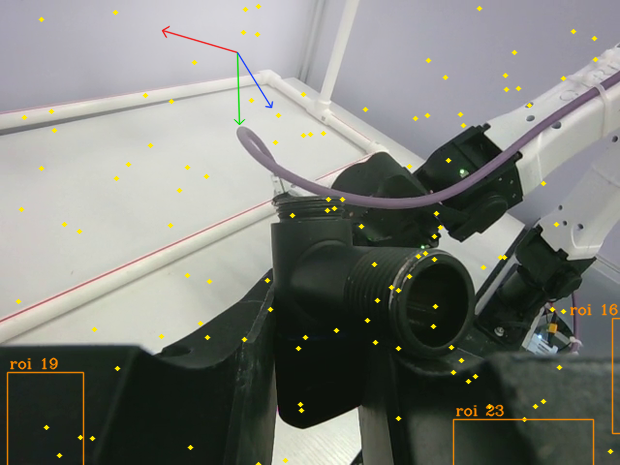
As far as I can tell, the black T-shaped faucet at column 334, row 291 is 0.09 metres from the camera.
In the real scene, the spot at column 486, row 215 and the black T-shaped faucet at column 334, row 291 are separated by 0.28 metres, point to point.
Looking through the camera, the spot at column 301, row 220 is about 0.11 metres away.
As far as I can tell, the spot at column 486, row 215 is 0.33 metres from the camera.
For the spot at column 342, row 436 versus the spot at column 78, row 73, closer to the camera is the spot at column 342, row 436.
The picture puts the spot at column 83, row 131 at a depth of 0.66 metres.
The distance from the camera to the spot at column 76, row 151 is 0.62 metres.
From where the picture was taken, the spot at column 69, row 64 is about 0.65 metres away.
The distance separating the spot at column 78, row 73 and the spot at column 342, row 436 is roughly 0.81 metres.
